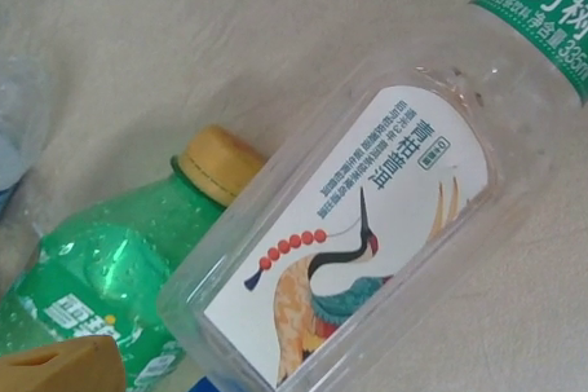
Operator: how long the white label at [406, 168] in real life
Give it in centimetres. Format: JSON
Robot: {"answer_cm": 7.6}
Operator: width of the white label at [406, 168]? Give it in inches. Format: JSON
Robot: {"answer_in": 1.1}
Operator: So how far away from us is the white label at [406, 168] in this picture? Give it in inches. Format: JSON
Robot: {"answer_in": 4.4}
